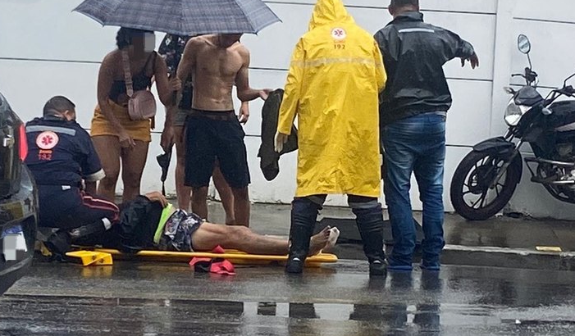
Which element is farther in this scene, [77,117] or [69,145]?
[77,117]

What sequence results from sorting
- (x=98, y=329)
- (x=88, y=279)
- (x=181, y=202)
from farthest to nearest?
(x=181, y=202), (x=88, y=279), (x=98, y=329)

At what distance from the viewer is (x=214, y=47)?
30.6 ft

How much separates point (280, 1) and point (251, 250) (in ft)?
10.6

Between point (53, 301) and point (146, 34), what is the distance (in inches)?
112

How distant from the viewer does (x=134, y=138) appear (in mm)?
9595

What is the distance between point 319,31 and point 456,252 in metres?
2.30

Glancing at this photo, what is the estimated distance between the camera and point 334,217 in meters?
10.8

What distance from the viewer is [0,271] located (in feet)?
18.4

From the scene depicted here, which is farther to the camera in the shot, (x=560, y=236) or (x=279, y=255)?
(x=560, y=236)

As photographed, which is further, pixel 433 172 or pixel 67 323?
pixel 433 172

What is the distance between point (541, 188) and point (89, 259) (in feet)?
15.3

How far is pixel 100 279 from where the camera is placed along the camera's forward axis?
808 centimetres

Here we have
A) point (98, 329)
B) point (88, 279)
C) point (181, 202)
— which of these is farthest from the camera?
point (181, 202)

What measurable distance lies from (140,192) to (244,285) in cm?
317

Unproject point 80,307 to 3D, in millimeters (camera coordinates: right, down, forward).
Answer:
(-1219, 825, 7086)

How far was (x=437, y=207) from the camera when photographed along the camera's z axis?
8.82 meters

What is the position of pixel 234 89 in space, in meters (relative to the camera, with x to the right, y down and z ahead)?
(-0.50, -0.74, 11.33)

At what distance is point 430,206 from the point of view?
8811 mm

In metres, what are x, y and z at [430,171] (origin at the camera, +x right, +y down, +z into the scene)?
(1.05, 0.03, 8.83)

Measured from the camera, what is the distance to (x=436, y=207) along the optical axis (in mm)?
8811

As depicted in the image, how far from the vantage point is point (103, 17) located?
8981 millimetres

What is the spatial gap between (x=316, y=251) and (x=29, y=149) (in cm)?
219
